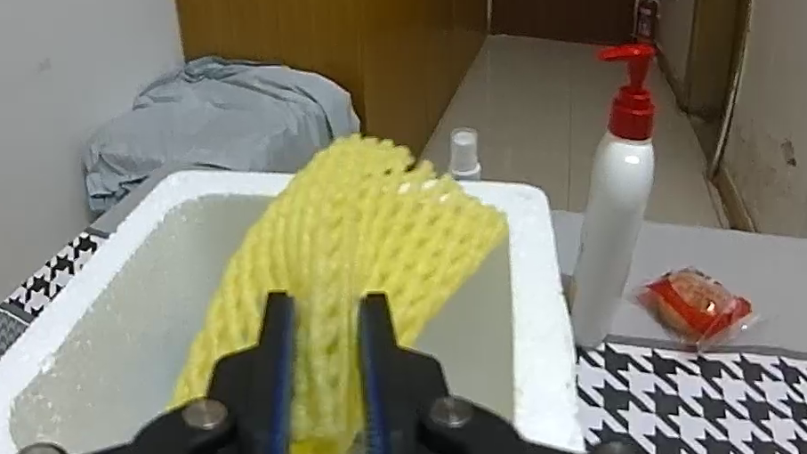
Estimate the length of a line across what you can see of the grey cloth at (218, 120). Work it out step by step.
Physical size ≈ 69.6 cm
Edges: (86, 147), (348, 94)
Apparent size = sqrt((348 - 86)^2 + (147 - 94)^2) = 267 px
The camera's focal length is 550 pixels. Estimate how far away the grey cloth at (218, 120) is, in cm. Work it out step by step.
Depth = focal length * physical size / apparent size = 550 * 69.6 / 267 = 143.4 cm
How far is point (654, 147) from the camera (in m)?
2.12
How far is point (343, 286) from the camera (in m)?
0.13
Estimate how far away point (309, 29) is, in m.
1.47
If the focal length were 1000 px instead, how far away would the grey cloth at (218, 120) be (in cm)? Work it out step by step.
Depth = focal length * physical size / apparent size = 1000 * 69.6 / 267 = 260.7 cm
